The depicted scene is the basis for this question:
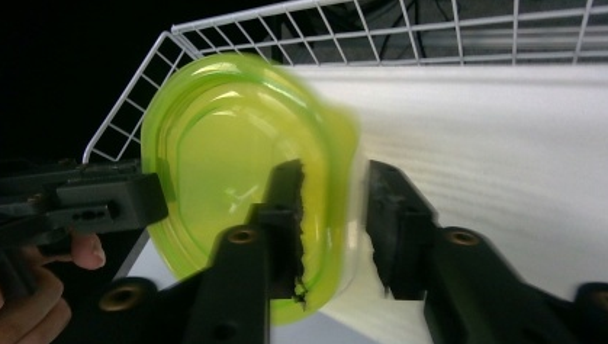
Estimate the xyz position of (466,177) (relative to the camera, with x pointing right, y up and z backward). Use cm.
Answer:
(7.8, -0.3, -15.1)

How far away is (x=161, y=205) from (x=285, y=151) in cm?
6.7

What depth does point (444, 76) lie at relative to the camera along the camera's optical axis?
7.16 inches

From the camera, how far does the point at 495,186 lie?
0.468 ft

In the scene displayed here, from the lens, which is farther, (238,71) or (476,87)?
(476,87)

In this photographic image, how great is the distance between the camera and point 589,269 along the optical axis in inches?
4.53

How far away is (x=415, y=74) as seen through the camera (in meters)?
0.19

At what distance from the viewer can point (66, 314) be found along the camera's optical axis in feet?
0.61

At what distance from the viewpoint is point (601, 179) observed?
0.12 m

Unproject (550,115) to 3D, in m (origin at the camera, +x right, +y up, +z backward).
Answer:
(0.114, 0.026, -0.145)

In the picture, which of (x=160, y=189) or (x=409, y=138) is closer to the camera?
(x=160, y=189)

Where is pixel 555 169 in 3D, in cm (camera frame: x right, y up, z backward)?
(10.7, 0.1, -13.4)

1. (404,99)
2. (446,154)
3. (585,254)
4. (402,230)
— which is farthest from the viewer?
(404,99)

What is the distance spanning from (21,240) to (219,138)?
0.09 m

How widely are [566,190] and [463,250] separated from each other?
98 mm

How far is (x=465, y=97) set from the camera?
0.559 ft

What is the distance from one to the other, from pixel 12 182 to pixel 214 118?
0.382 ft

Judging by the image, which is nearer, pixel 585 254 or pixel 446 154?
pixel 585 254

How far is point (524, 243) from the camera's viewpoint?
0.13 metres

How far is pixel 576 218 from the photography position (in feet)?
0.40

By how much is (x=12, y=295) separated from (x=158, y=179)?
86 mm

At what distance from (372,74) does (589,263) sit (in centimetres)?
14.8

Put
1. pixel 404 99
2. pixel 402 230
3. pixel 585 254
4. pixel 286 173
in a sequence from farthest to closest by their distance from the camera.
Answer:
pixel 404 99, pixel 585 254, pixel 286 173, pixel 402 230
